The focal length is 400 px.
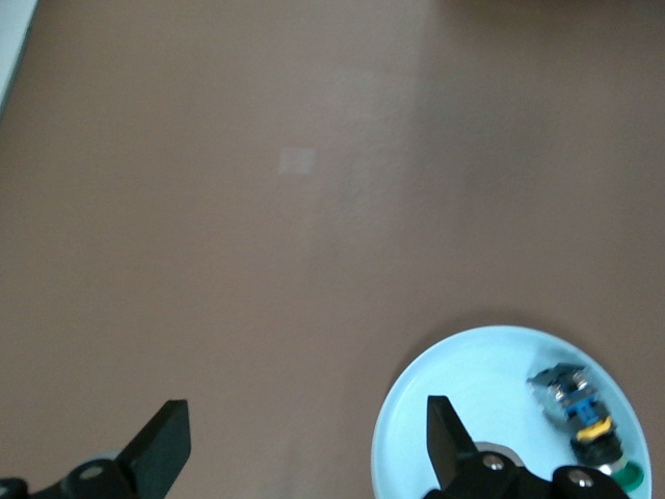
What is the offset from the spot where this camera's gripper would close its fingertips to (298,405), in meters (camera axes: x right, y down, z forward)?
(-0.018, 0.054, 0.144)

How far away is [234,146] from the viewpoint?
34.8 centimetres

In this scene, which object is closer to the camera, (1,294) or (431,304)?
(431,304)

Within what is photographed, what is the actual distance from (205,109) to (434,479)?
35.3 cm

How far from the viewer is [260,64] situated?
35.8cm

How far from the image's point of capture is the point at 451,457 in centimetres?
11.7

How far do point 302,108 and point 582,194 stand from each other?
23.9 centimetres

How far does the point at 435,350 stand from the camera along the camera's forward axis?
0.293m

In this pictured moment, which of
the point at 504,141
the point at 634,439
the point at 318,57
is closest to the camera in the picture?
the point at 634,439

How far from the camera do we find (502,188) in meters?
0.323

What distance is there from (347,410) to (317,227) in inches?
5.70

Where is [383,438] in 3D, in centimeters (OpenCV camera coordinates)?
(3.5, 13.4, 29.2)

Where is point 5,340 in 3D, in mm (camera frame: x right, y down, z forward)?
(-278, 73, 336)

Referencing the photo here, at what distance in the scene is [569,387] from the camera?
26.3cm

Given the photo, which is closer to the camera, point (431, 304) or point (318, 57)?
point (431, 304)

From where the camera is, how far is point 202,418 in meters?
0.313

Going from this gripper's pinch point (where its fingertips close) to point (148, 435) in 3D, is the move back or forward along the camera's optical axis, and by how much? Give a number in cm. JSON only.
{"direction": "back", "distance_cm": 4.2}

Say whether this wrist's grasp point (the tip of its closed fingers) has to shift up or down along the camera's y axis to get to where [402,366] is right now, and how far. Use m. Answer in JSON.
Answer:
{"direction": "down", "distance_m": 0.023}

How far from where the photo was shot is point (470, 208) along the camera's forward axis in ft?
1.057

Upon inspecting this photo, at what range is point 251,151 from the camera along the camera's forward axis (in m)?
0.345

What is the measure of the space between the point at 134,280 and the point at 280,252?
0.125m

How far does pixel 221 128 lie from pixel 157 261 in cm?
12.7

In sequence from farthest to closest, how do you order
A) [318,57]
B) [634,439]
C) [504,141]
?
[318,57] > [504,141] > [634,439]

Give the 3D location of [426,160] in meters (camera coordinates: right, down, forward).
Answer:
(0.075, -0.077, 0.331)

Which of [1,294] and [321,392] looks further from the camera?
[1,294]

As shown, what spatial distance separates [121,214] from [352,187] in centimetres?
20.1

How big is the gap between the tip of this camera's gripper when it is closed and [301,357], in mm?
152
